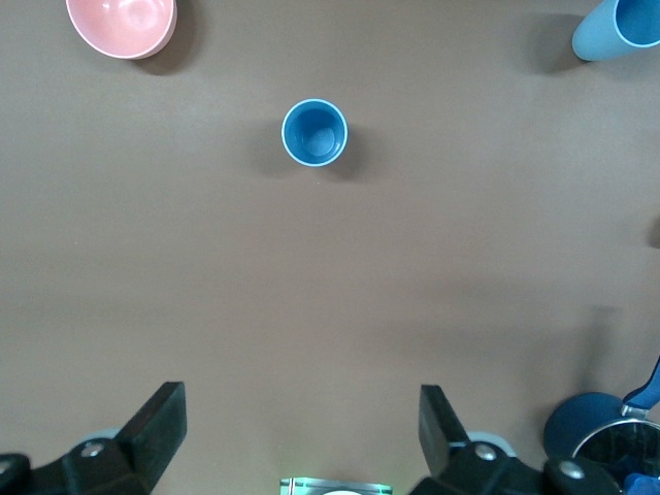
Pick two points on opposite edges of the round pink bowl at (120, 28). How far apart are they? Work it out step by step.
Actual size ≈ 12.2 cm
Edges: (76, 29), (173, 29)
Apparent size = 173 - 76 = 97 px
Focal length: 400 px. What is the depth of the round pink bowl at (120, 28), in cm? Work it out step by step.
Distance from the camera = focal length · actual size / apparent size = 400 · 12.2 / 97 = 50.3 cm
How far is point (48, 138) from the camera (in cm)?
58.4
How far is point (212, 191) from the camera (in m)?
0.596
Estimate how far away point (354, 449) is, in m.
0.685
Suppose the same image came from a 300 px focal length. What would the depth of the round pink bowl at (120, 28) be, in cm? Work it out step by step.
Distance from the camera = focal length · actual size / apparent size = 300 · 12.2 / 97 = 37.7 cm
